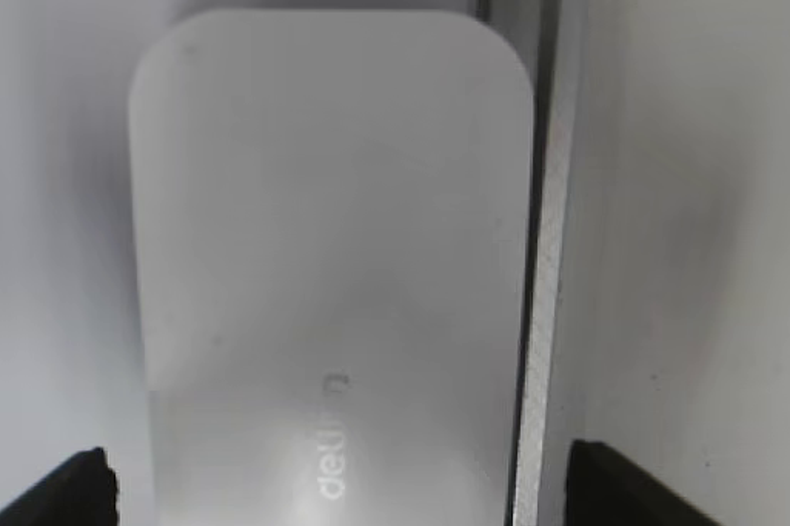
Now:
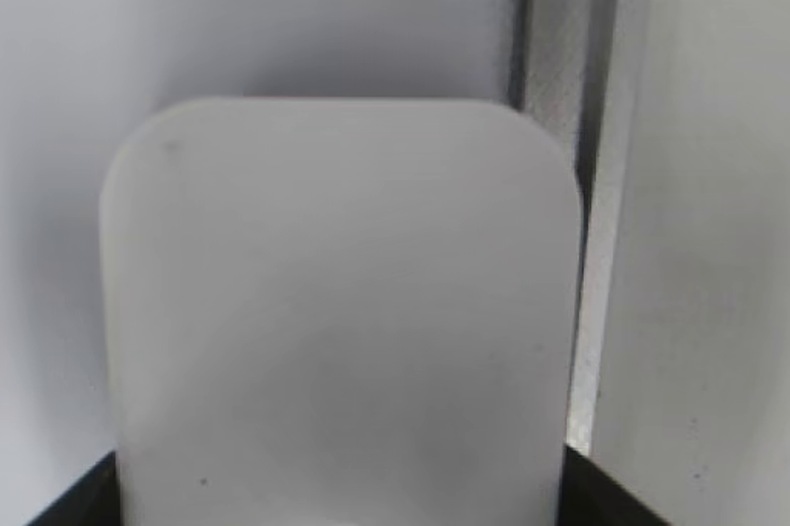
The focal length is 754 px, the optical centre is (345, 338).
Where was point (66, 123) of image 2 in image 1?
[89, 48]
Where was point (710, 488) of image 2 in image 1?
[667, 387]
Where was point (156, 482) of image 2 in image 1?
[174, 335]
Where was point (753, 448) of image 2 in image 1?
[705, 350]
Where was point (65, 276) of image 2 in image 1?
[87, 188]
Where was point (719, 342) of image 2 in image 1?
[672, 251]
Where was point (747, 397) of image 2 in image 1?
[698, 302]
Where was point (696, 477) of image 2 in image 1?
[654, 377]
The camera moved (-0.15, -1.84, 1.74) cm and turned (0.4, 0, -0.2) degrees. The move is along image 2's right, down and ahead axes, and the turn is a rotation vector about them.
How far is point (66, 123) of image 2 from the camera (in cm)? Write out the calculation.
In image 1: (89, 48)
Lens distortion: small
With the camera's turn undone = (89, 48) rotated by (-0.4, 0, 0.2) degrees = (91, 53)
Disparity in y = 53 − 123 = -70 px
Pixels from centre = 53 − 338 = -285 px
Depth = (focal length × move down − pixels from centre × move ahead) ÷ disparity = (754 × (-1.84) − (-285) × 1.74) ÷ (-70) = (-1387.36 − (-495.9)) ÷ (-70) = -891.46 ÷ (-70) = 12.7 cm
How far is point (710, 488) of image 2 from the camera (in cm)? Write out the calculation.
In image 1: (667, 387)
Lens distortion: small
With the camera's turn undone = (667, 387) rotated by (-0.4, 0, 0.2) degrees = (667, 393)
Disparity in y = 393 − 488 = -95 px
Pixels from centre = 393 − 338 = 55 px
Depth = (focal length × move down − pixels from centre × move ahead) ÷ disparity = (754 × (-1.84) − 55 × 1.74) ÷ (-95) = (-1387.36 − 95.7) ÷ (-95) = -1483.06 ÷ (-95) = 15.6 cm
